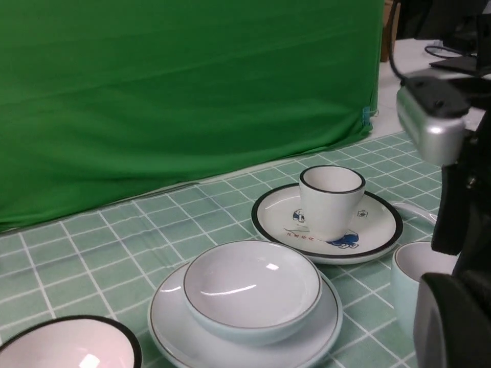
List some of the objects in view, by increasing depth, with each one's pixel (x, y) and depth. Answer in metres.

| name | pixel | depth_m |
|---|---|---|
| white plate with black rim | [174, 330] | 0.411 |
| white bowl | [249, 292] | 0.445 |
| white plate with black rim | [277, 215] | 0.609 |

